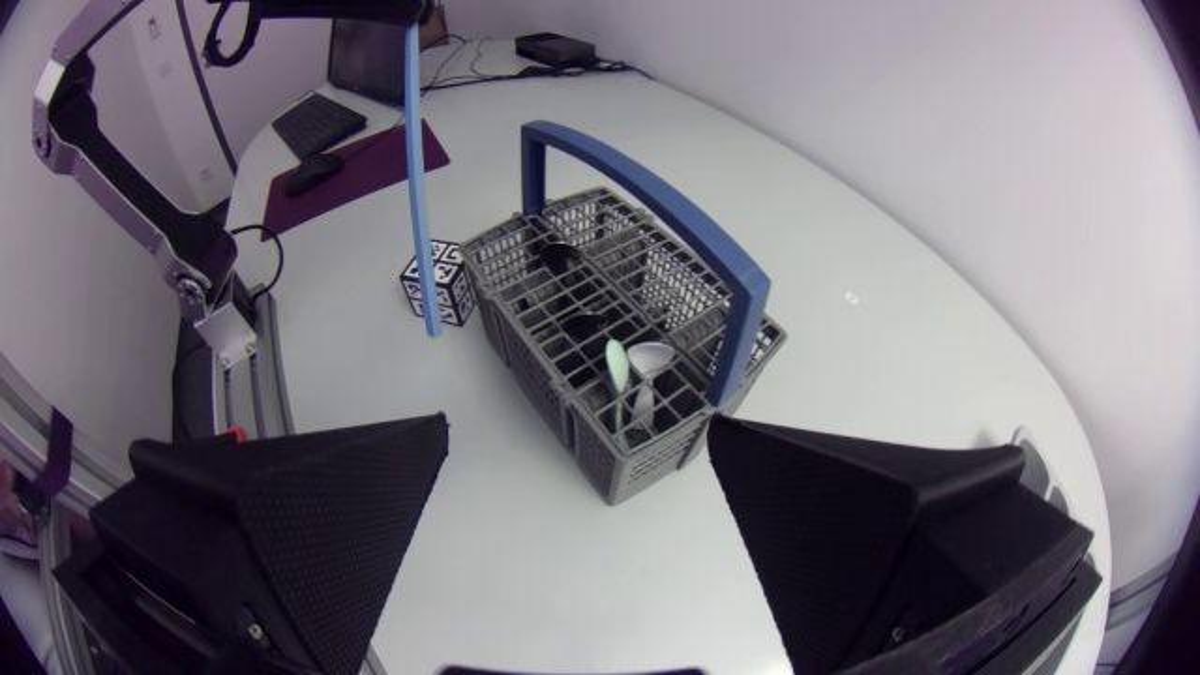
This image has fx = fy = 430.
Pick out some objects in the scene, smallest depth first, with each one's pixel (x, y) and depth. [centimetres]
- light green spoon: [617, 364]; 23.3 cm
- white spoon: [651, 359]; 24.6 cm
- gray cutlery basket: [552, 284]; 30.5 cm
- black and white cube: [454, 302]; 40.8 cm
- black computer mouse: [312, 171]; 61.8 cm
- dark red mouse pad: [377, 162]; 67.6 cm
- black keyboard: [317, 122]; 79.8 cm
- black monitor: [366, 59]; 87.4 cm

